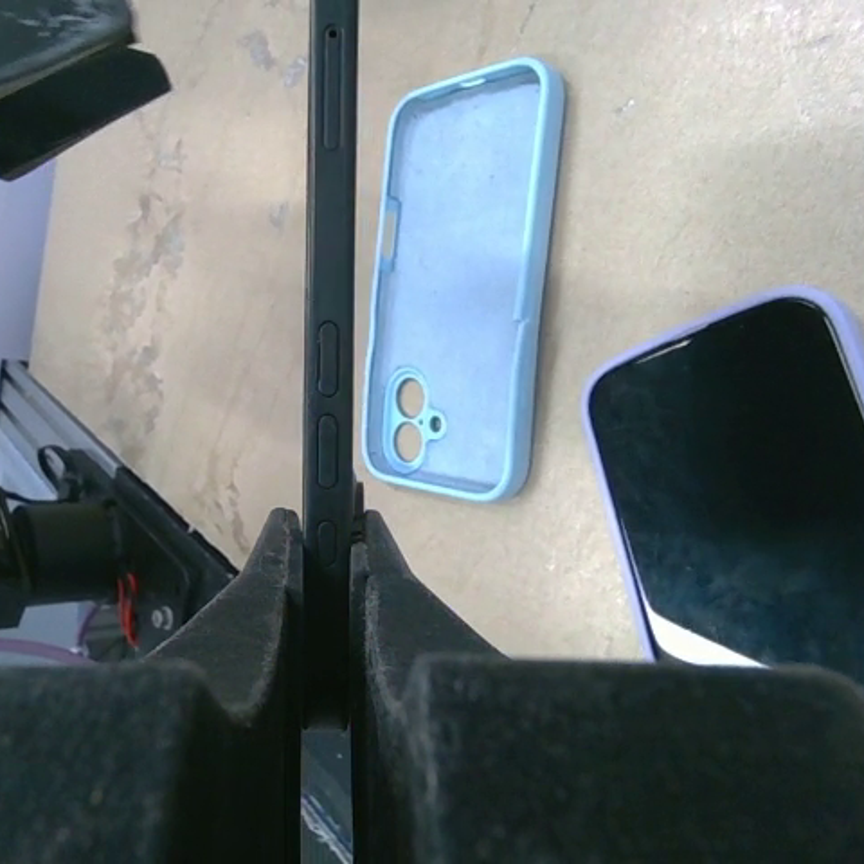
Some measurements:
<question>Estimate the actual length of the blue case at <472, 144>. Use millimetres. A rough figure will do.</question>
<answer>154 mm</answer>
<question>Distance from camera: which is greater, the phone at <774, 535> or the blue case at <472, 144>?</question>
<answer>the blue case</answer>
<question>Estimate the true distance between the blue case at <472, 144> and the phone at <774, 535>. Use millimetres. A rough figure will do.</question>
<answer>173 mm</answer>
